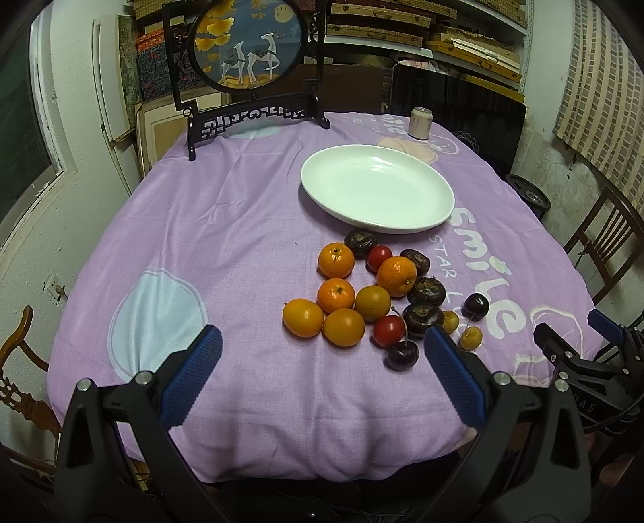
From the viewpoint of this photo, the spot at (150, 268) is 0.273m away.
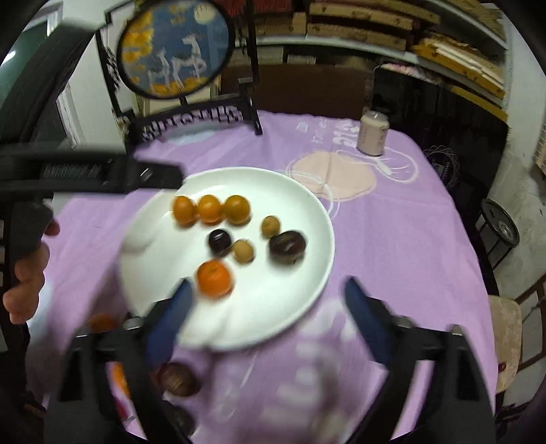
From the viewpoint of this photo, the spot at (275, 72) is 0.933m away.
